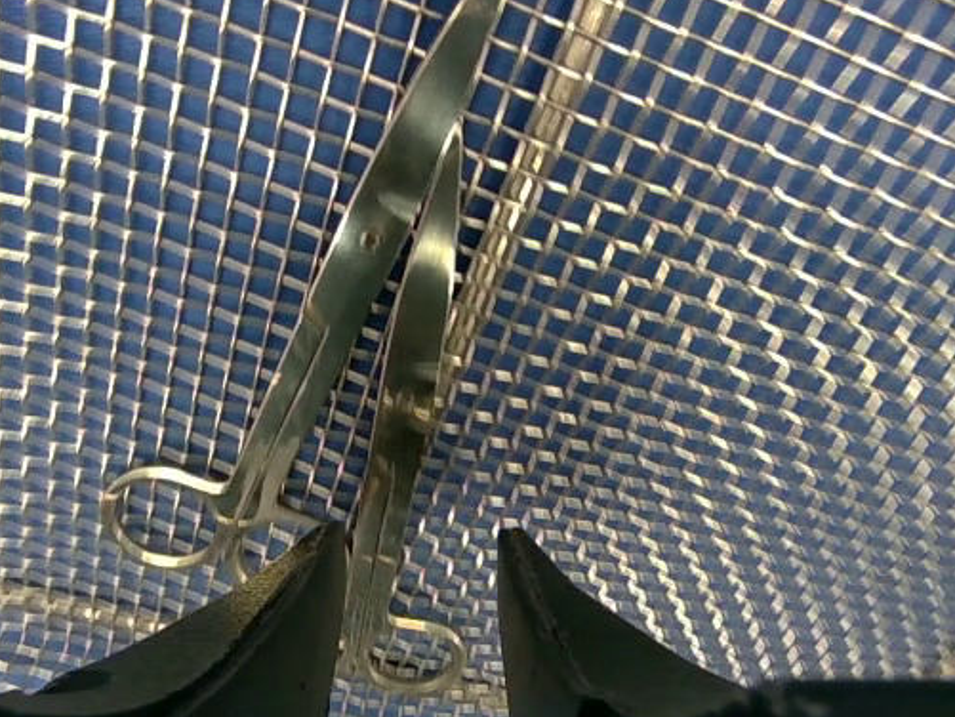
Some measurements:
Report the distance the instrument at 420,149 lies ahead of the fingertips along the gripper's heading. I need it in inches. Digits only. 1.0
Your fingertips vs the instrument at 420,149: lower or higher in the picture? lower
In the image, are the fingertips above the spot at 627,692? yes
